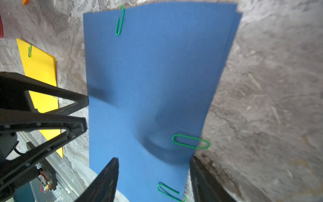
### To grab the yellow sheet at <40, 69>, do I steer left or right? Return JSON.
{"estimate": "left"}

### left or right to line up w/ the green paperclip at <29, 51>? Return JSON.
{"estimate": "left"}

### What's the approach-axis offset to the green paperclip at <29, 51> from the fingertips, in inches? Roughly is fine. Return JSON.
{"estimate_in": 7}

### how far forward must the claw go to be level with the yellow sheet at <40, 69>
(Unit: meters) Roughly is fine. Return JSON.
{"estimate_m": 0.16}

